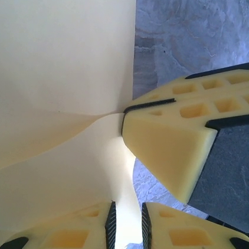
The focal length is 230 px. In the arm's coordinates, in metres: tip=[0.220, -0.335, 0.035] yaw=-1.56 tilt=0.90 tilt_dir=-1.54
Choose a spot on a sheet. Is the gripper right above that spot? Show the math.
Sheet: at (34, 74)
Where the gripper would land: (92, 193)
Offset right in the picture ≈ -0.018 m
Offset up in the picture ≈ 0.057 m
Picture right, in the arm's axes = (cos(yaw), sin(yaw)) = (cos(-1.56), sin(-1.56)) = (0.011, -1.000)
Picture up, in the arm's axes = (-sin(yaw), cos(yaw)) = (1.000, 0.011)
Move = offset right × picture right + offset up × picture up = -0.018 × (0.011, -1.000) + 0.057 × (1.000, 0.011) = (0.057, 0.019) m
Goal = tip + move = (0.220, -0.335) + (0.057, 0.019) = (0.277, -0.316) m
Distance to move = √(0.057² + 0.019²) = 0.060 m
Lined up (within 0.02 m)? 0.060 ≥ 0.02, so no
